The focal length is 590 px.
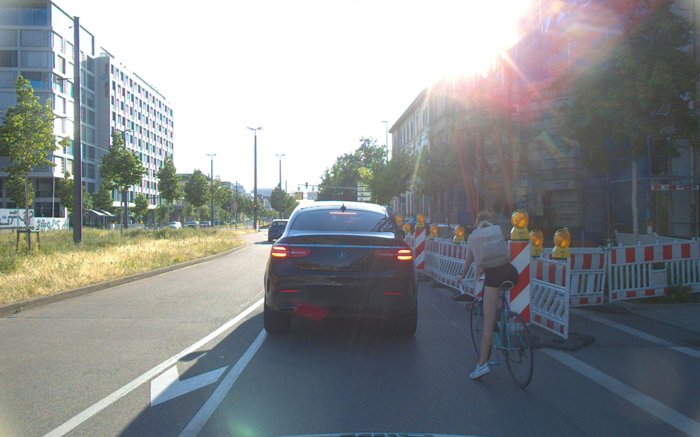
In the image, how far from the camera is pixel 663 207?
18.5m

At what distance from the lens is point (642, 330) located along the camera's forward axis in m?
8.49

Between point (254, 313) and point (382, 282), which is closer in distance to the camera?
point (382, 282)

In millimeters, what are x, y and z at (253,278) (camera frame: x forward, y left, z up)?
(14841, 2586, -1514)

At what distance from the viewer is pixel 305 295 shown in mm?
6962

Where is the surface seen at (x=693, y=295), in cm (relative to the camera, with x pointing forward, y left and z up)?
(1082, -621, -141)

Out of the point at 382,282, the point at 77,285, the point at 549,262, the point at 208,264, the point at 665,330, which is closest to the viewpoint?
the point at 382,282

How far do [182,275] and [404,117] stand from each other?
168 feet

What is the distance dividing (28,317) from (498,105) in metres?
13.5

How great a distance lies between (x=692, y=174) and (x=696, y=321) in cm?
849

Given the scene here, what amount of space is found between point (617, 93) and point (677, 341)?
520 centimetres

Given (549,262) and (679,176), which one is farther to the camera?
(679,176)

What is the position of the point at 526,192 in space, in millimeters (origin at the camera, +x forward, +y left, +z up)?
(14952, -4338, 544)

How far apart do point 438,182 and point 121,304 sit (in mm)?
23976

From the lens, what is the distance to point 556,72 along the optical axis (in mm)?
12318

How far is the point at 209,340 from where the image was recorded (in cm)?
737

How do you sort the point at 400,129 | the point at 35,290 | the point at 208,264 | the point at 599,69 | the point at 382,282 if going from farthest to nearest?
1. the point at 400,129
2. the point at 208,264
3. the point at 599,69
4. the point at 35,290
5. the point at 382,282

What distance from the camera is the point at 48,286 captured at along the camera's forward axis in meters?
11.3

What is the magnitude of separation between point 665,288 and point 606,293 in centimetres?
121

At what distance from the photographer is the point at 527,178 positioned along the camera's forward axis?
49.3 feet

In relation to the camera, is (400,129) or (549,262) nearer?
(549,262)

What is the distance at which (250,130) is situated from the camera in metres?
74.4

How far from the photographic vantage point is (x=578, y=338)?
7.29 metres
